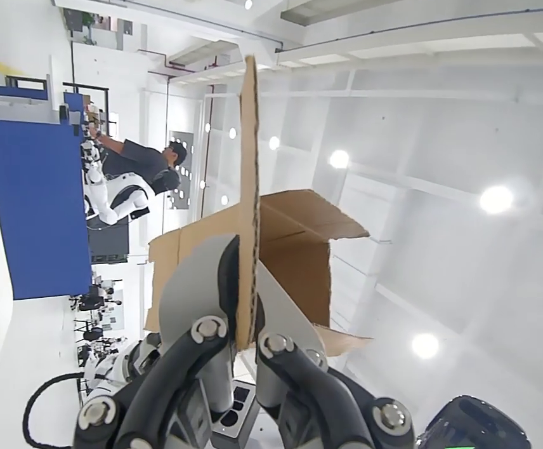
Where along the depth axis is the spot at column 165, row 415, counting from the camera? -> 63 mm
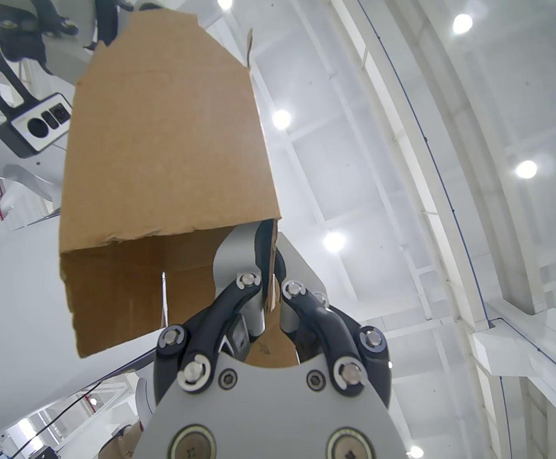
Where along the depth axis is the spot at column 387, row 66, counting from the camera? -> 3781 mm
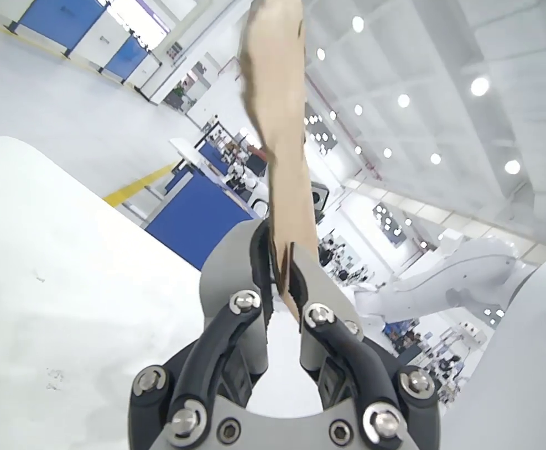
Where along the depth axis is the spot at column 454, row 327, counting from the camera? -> 5675 mm
